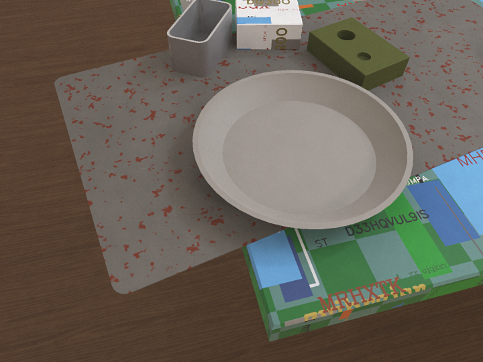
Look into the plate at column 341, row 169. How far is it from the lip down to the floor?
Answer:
2 cm.
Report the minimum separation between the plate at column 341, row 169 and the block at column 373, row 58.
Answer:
2 cm.
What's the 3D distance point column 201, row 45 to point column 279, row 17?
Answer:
10 cm.
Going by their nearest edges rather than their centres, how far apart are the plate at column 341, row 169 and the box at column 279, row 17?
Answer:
7 cm.
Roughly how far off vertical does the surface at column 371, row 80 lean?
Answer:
0°.
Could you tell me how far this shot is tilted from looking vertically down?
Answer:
38°.
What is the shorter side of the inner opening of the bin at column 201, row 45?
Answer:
4 cm.
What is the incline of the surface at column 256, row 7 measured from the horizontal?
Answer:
0°.
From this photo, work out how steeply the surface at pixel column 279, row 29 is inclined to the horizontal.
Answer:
90°.
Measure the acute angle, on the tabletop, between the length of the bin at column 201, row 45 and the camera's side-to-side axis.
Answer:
71°.
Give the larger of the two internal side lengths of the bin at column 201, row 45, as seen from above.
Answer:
8 cm.
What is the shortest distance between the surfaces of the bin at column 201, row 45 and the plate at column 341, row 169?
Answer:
5 cm.
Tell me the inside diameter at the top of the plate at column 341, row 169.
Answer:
18 cm.
